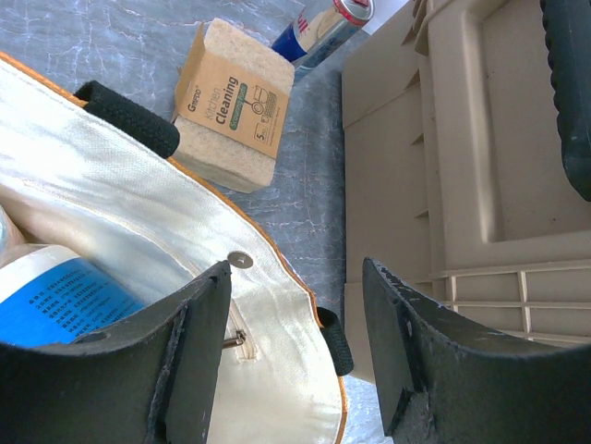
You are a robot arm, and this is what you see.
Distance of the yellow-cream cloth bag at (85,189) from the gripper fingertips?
Roughly 9.0 centimeters.
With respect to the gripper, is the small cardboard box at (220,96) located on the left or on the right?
Left.
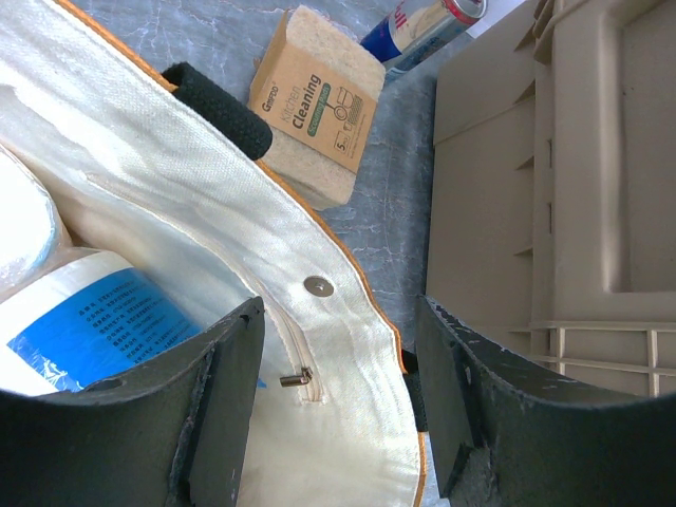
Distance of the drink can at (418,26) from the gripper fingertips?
Roughly 31.0 centimeters.
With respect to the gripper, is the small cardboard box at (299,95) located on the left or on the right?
Left.
